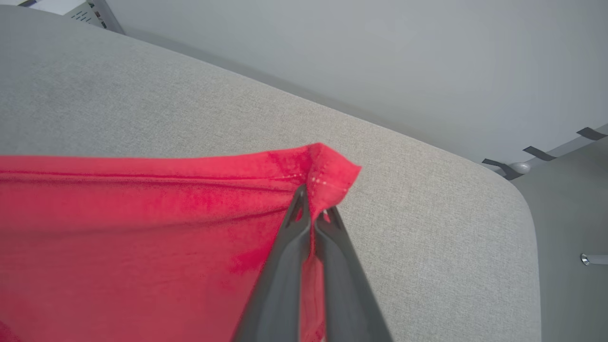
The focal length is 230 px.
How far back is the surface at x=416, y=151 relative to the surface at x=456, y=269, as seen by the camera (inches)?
3.0 in
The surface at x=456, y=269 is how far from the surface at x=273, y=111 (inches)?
12.7 in
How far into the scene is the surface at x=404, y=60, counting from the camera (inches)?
16.8 in
